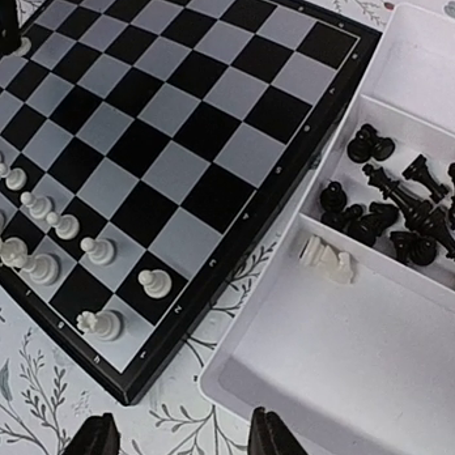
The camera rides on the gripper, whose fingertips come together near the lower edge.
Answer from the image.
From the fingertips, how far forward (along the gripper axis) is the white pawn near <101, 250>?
6.2 in.
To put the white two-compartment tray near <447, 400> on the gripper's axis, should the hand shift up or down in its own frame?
Down.
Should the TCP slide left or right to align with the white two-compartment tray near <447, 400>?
Right.
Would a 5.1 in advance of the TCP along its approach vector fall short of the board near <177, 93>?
Yes.
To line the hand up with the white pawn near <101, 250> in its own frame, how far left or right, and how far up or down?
1.7 in left and 1.7 in down.
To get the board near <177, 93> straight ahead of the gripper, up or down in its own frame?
Up.
